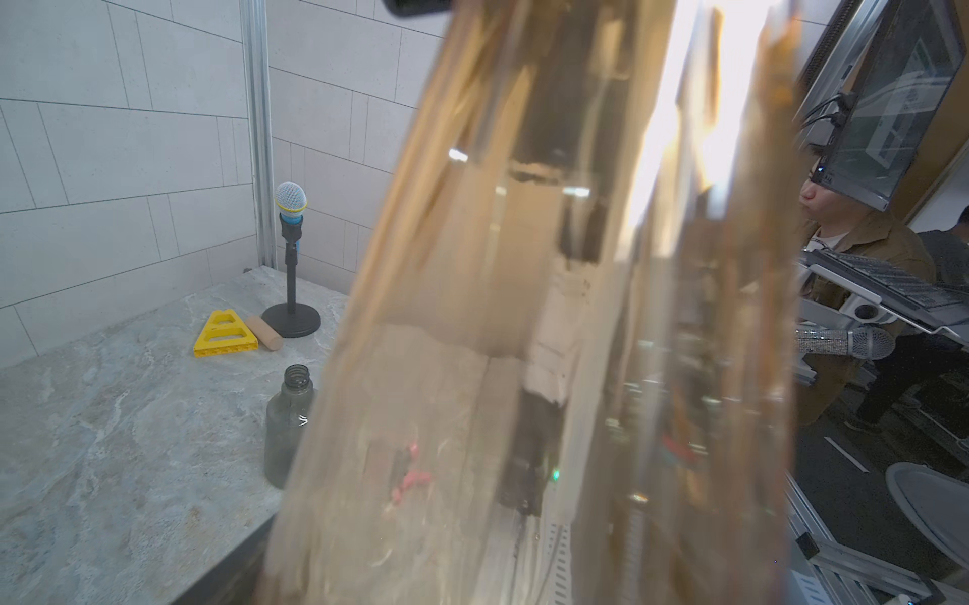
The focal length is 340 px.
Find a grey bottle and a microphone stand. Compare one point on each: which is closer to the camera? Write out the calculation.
Grey bottle: at (287, 410), depth: about 41.1 cm
Microphone stand: at (290, 318), depth: about 71.8 cm
Comparison: 41.1 < 71.8
Closer to the camera: grey bottle
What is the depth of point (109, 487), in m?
0.383
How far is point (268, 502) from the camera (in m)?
0.411
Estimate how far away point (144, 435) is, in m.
0.442
